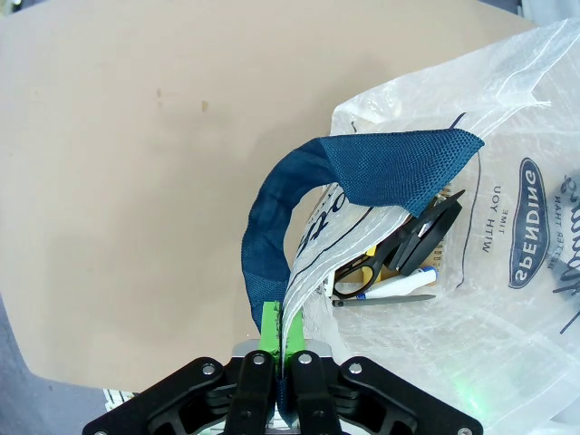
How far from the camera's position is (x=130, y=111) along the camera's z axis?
1.113ft

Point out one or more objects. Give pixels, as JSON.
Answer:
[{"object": "navy strap", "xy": [362, 163]}]

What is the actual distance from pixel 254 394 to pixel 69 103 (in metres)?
0.399

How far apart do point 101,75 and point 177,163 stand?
0.149 m

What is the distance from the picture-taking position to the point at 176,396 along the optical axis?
0.083 meters

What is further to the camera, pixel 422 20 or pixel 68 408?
pixel 68 408

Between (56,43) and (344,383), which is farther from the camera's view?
(56,43)

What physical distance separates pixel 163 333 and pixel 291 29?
414mm

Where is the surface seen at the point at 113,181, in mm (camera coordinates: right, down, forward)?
(-201, -51, 352)

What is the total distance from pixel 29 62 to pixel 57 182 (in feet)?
0.573

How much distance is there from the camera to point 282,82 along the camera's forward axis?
14.13 inches

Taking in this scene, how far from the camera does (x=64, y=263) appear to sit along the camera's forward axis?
0.359 m

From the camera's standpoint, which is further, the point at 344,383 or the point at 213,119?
the point at 213,119

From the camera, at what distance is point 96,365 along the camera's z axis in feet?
1.283

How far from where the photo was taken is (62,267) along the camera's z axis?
35.9 centimetres

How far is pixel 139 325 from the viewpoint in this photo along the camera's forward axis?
389 mm

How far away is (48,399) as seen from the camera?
1260 millimetres

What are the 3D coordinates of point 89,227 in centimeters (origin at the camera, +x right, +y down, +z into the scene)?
(-23.9, 0.3, 35.6)
